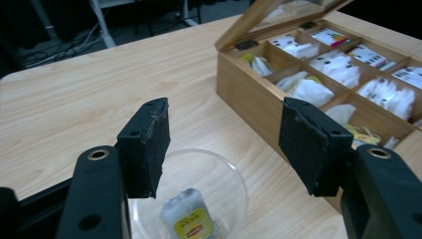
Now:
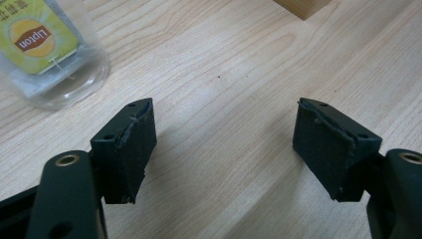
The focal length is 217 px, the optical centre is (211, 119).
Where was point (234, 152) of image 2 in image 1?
out of view
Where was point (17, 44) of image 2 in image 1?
[187, 234]
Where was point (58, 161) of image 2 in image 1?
on the gripper
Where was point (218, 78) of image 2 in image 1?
out of view
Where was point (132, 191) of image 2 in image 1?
on the gripper
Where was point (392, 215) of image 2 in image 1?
on the gripper
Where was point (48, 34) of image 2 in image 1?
[201, 228]
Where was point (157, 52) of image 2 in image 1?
[248, 229]
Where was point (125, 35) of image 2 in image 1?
[228, 211]
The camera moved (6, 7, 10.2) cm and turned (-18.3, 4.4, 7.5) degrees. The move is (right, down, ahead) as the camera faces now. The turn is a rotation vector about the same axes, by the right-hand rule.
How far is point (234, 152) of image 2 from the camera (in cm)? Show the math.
In image 1: out of view, so can't triangulate
Estimated depth ≈ 10.3 cm
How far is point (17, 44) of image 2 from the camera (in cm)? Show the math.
In image 1: (187, 234)
Lens distortion: small
Corrected for the turn = (187, 234) rotated by (18.3, -4.4, -7.5) degrees = (183, 159)
Parallax in x = 183 − 17 = 166 px
Pixels from centre = 183 − 211 = -28 px
Depth = (focal length × move right − pixels from centre × move ahead) ÷ parallax = (217 × 6 − (-28) × 10.2) ÷ 166 = (1302 − (-285.6)) ÷ 166 = 1587.6 ÷ 166 = 9.6 cm
